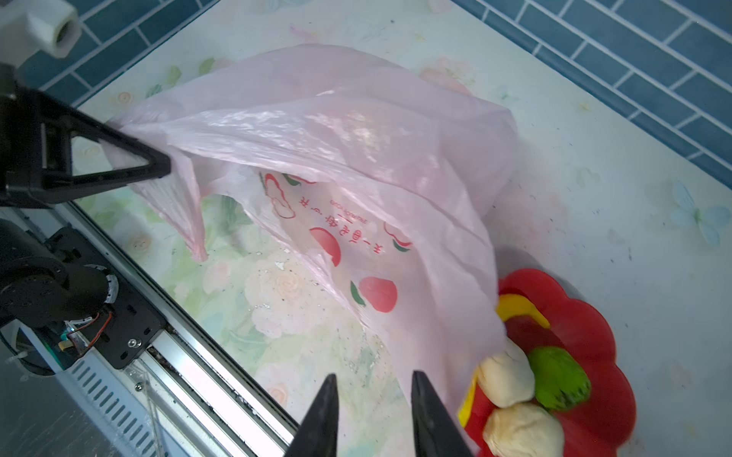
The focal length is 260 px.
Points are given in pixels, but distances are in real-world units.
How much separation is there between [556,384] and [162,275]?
521 mm

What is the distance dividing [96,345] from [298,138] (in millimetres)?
373

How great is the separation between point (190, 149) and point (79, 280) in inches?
9.21

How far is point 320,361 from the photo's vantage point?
1.131 ft

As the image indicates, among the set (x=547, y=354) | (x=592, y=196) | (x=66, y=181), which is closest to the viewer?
(x=66, y=181)

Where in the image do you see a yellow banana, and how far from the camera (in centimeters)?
(515,309), 32.3 centimeters

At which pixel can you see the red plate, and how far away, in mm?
[594, 316], 334 mm

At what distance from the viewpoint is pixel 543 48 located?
0.52 metres

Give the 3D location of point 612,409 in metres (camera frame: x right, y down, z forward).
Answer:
(0.296, 0.197, 0.316)

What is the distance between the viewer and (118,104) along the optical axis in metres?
0.42

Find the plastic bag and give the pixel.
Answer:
(357,130)

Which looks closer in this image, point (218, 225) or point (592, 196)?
point (218, 225)

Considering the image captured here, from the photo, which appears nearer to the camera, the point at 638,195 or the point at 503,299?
the point at 503,299

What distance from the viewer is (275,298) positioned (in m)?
0.36

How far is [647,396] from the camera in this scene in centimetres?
36.3

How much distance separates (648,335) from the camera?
0.38 m

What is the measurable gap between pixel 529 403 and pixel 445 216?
0.27 metres

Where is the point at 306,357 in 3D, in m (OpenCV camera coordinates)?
(-0.088, 0.148, 0.345)

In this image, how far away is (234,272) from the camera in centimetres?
36.7

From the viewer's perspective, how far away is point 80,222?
1.193 feet

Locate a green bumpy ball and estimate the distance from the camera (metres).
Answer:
(559,376), 0.297 metres
